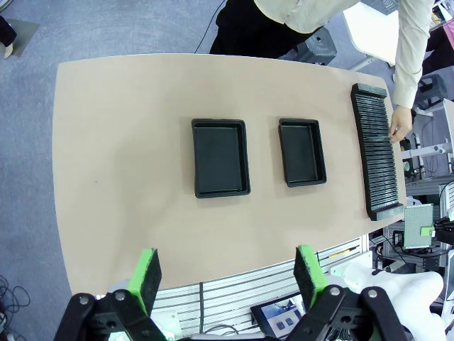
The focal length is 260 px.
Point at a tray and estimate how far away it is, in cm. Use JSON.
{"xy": [220, 138], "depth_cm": 64.8}
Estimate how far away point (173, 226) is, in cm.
59.5
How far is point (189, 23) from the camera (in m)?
1.563
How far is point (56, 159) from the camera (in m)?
0.515
